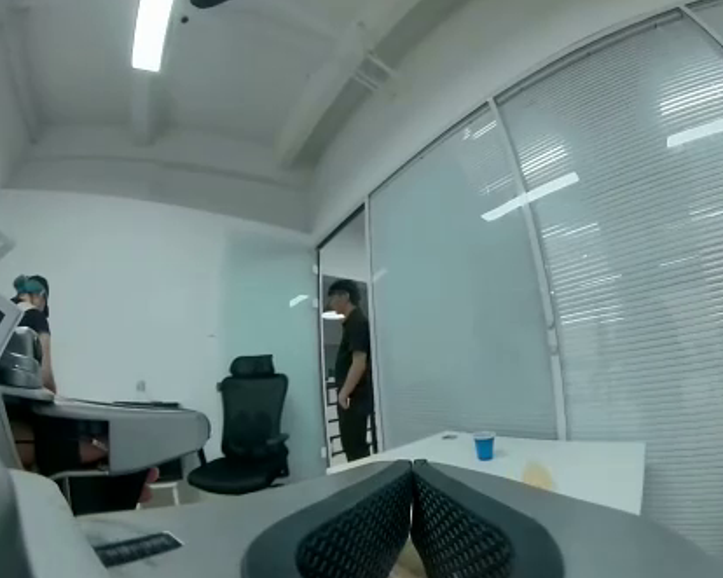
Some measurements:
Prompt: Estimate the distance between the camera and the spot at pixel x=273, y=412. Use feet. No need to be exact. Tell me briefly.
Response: About 5 ft.

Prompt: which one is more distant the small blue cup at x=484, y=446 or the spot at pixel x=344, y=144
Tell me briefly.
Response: Looks like the spot at pixel x=344, y=144.

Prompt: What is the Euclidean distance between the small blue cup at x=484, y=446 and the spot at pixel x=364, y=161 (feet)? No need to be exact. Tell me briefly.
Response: Close to 7 ft.

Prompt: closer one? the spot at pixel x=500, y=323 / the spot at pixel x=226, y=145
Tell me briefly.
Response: The spot at pixel x=500, y=323 is the nearer one.

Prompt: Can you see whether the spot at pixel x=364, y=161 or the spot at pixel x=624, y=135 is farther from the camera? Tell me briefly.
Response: The spot at pixel x=364, y=161 is further away.

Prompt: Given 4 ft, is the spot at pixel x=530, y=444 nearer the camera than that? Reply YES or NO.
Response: YES

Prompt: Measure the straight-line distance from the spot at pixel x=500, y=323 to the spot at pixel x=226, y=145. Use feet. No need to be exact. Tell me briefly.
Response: It comes to 9 ft.

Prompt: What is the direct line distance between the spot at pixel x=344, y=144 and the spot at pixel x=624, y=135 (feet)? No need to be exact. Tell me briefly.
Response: Just about 7 ft.

